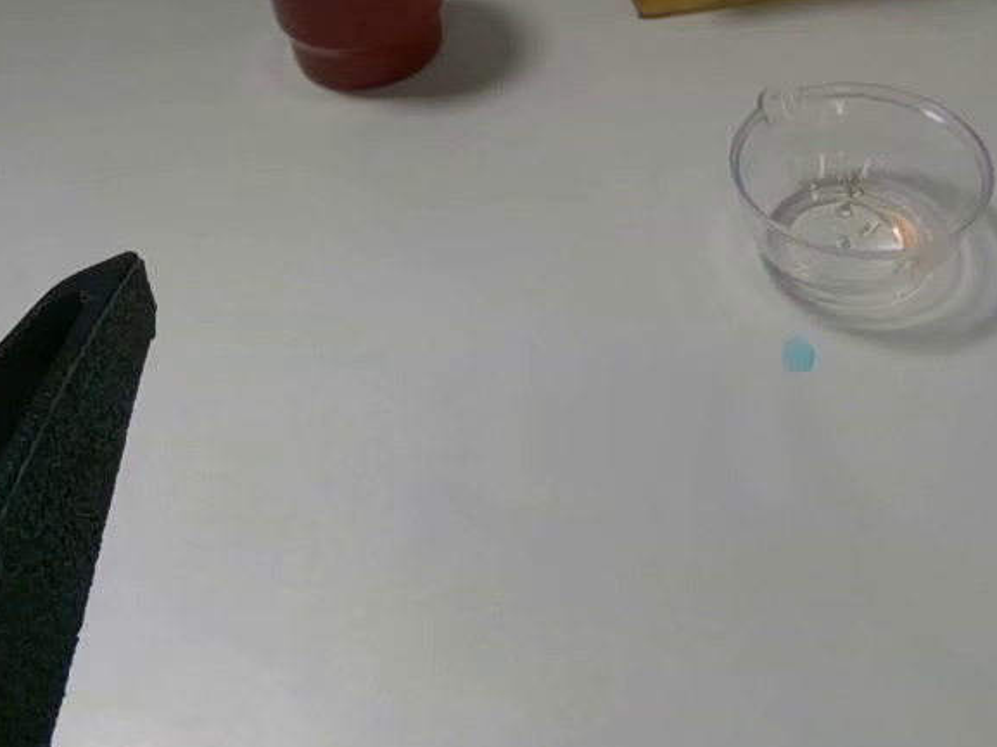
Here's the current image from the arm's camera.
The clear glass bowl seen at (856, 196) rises 3.3 cm from the tabletop.
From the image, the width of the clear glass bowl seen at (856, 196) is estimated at 8.8 cm.
